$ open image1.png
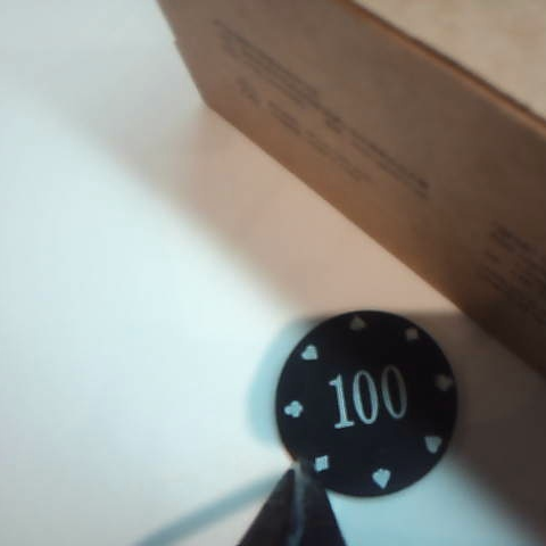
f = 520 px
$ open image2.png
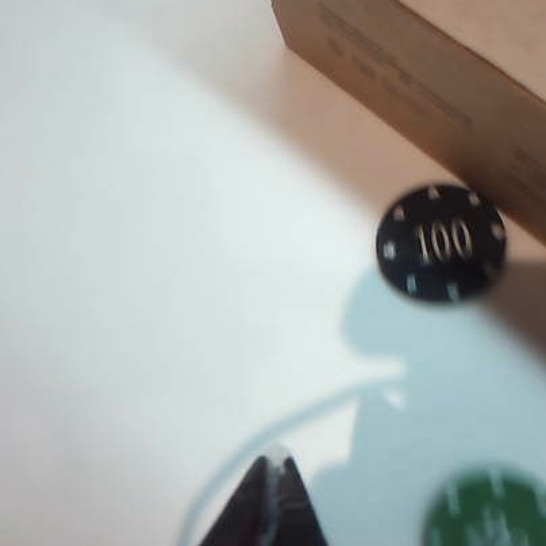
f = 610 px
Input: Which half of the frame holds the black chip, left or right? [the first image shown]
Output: Right
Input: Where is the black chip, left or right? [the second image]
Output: Right
